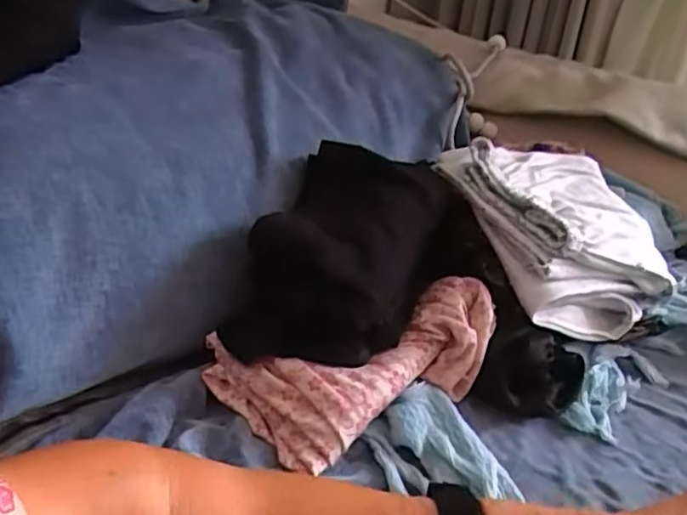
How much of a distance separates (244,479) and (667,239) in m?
0.681

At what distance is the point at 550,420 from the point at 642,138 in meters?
0.494

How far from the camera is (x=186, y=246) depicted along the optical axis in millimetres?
538

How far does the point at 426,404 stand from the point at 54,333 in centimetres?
28.3

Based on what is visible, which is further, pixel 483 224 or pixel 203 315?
pixel 483 224

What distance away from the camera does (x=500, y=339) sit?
56.6 cm

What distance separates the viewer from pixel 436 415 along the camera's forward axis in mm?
512

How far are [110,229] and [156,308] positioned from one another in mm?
71

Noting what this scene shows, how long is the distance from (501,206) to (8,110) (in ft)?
1.417

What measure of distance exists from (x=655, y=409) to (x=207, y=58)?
54.9cm

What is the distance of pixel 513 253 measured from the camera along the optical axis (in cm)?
59.8

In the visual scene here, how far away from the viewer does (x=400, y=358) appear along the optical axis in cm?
52.3

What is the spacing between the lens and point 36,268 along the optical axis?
17.99 inches

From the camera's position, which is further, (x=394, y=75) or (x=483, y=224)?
(x=394, y=75)

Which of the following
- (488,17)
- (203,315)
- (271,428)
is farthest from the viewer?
(488,17)

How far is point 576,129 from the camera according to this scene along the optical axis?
900 mm

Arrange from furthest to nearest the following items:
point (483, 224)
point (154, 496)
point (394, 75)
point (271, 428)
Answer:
point (394, 75) → point (483, 224) → point (271, 428) → point (154, 496)

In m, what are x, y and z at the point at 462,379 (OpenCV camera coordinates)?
(0.099, 0.102, 0.541)

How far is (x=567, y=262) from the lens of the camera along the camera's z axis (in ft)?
1.923

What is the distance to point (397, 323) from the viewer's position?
539 millimetres

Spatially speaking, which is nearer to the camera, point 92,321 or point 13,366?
point 13,366

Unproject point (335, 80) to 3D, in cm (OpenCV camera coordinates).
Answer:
(-1.0, -21.2, 77.7)

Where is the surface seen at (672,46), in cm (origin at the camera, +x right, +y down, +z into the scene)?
(67.7, -43.4, 133.5)
